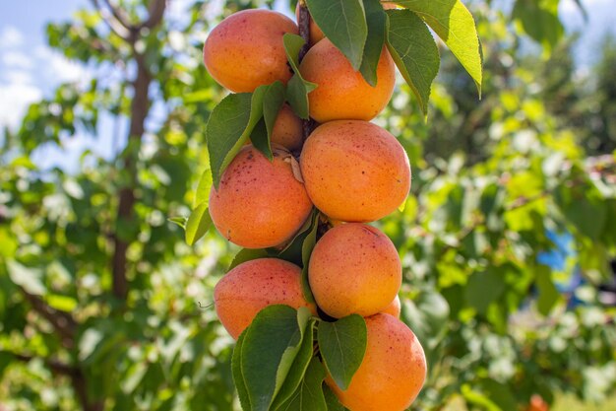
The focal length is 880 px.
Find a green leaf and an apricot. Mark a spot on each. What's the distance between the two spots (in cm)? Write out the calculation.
Green leaf: at (413, 52), depth ≈ 40.4 cm
Apricot: at (355, 170), depth ≈ 40.0 cm
Difference across the image ≈ 6.0 cm
Depth difference = 40.4 − 40.0 = 0.4 cm
Total distance = √(difference across the image² + depth difference²) = √(6.0² + 0.4²) = 6.0 cm
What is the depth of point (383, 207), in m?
0.405
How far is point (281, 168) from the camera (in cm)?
40.8
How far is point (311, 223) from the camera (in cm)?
41.6
